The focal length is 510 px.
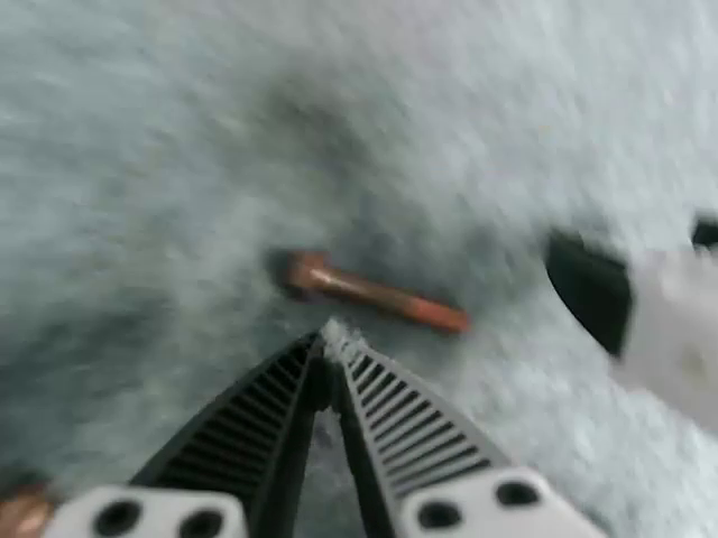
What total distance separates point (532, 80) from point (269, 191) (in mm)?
139

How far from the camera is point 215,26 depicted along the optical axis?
0.195m

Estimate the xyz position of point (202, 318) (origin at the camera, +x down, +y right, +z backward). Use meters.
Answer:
(0.017, -0.053, -0.173)

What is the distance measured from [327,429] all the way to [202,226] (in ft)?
0.276

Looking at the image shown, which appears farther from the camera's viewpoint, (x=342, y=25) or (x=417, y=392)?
(x=342, y=25)

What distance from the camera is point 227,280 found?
0.584ft

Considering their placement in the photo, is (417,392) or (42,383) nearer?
(417,392)

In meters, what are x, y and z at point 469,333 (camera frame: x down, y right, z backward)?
(0.026, 0.045, -0.205)

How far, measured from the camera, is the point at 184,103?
0.607 feet

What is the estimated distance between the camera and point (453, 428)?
92mm

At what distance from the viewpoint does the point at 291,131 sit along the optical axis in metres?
0.196

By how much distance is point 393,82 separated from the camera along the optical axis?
0.214 meters

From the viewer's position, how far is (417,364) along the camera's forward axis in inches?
7.68

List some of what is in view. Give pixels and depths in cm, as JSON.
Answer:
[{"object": "bolt", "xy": [370, 293], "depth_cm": 18.9}]

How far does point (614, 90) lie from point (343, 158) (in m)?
0.152

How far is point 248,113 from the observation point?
192mm

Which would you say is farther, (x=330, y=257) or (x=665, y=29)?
(x=665, y=29)

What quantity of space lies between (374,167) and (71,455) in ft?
0.473
